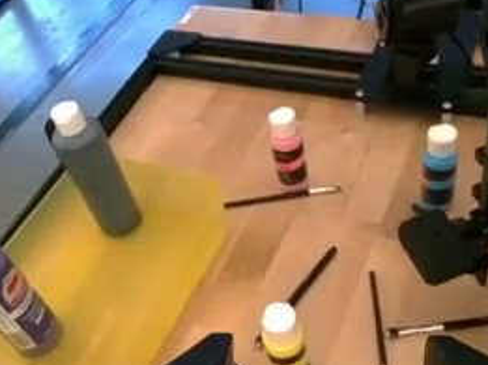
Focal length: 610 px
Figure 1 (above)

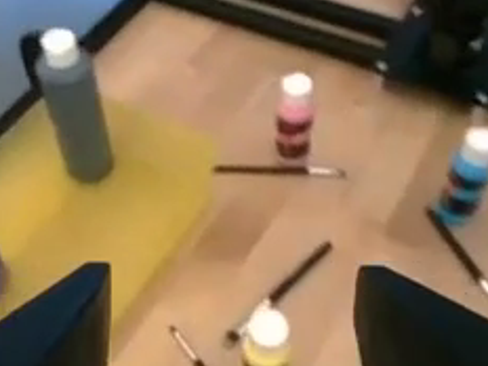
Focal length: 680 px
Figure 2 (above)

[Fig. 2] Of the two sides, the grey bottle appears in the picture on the left.
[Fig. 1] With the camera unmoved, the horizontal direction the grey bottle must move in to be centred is right.
